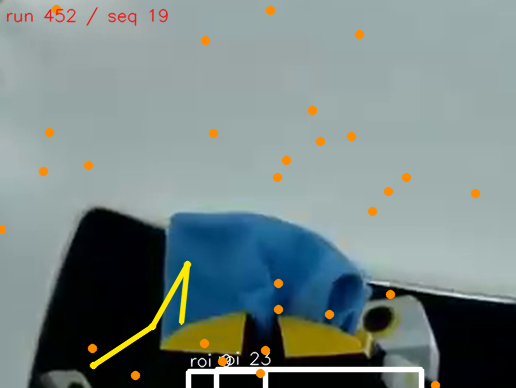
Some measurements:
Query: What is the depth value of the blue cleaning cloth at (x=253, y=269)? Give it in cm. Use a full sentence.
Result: The camera's distance to the blue cleaning cloth at (x=253, y=269) comes out to 11.8 centimetres.
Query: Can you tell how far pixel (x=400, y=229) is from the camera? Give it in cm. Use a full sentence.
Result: From where the picture was taken, pixel (x=400, y=229) is about 13.7 centimetres away.
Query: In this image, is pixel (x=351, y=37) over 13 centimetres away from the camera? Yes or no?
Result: yes
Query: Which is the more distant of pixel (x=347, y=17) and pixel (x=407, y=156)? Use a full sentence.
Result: For pixel (x=347, y=17) versus pixel (x=407, y=156), the deeper object is pixel (x=347, y=17).
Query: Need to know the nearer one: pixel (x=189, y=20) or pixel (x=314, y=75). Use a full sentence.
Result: Of pixel (x=189, y=20) and pixel (x=314, y=75), the one in front from the camera's view is pixel (x=314, y=75).
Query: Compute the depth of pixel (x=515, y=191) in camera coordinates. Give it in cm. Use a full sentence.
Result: Along the camera's viewing axis, pixel (x=515, y=191) is 12.3 centimetres out.
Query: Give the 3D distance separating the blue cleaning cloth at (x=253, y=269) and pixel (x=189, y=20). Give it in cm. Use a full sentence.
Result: The distance separating the blue cleaning cloth at (x=253, y=269) and pixel (x=189, y=20) is roughly 18.8 centimetres.
